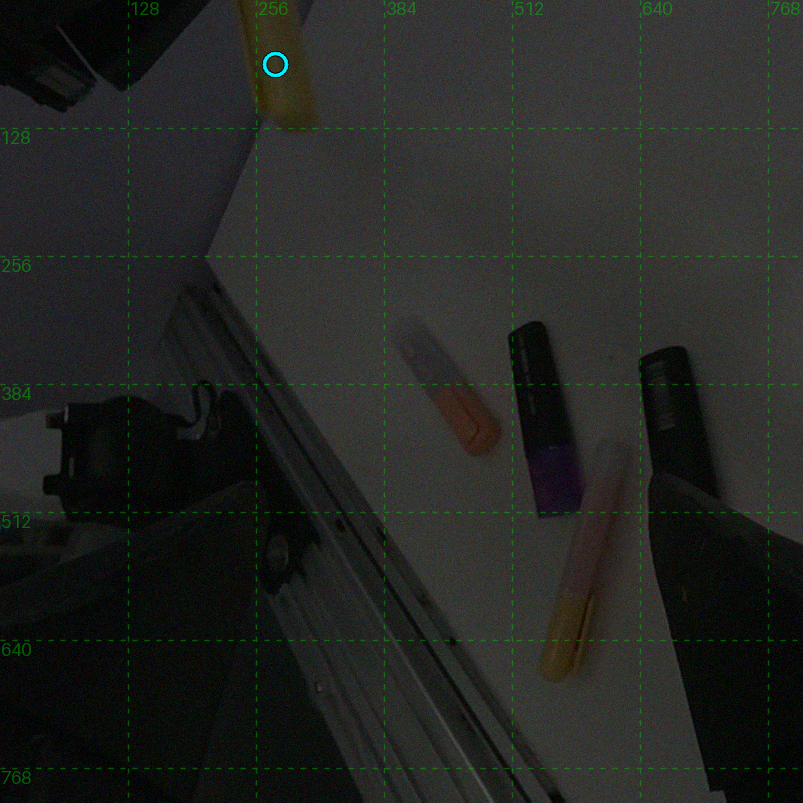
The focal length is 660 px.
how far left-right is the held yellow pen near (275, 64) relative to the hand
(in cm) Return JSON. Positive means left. {"left_cm": 5.5}
